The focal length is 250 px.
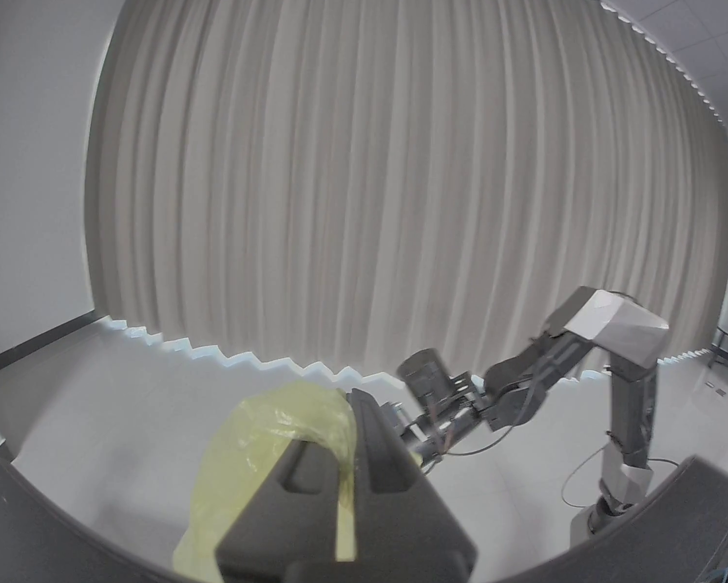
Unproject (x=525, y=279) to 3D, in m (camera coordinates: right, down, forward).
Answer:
(0.807, -0.045, 1.156)

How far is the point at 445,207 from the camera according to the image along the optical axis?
43.59 inches

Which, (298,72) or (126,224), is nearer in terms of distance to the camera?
(298,72)

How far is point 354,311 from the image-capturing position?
4.267 ft

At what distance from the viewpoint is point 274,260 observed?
48.01 inches

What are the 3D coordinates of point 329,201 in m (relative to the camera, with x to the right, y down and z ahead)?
(-0.160, -0.421, 1.126)

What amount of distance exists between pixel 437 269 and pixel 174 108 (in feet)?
5.446

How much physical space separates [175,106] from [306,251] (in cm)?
113.4

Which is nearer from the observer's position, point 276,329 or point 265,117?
point 265,117

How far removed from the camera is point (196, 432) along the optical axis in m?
0.844

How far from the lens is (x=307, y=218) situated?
1.136 metres

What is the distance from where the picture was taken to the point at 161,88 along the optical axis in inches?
33.93

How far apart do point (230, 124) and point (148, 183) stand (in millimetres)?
597

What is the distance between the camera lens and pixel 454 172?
3.465ft

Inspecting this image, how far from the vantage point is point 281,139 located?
3.402 ft

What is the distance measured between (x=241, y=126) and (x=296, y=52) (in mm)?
466

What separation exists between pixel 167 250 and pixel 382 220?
1.204 m

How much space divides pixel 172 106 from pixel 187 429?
1.630 meters

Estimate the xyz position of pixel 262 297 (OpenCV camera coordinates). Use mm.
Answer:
(-532, 38, 1265)

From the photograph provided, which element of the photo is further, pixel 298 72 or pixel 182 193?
pixel 182 193

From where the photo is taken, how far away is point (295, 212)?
1130mm
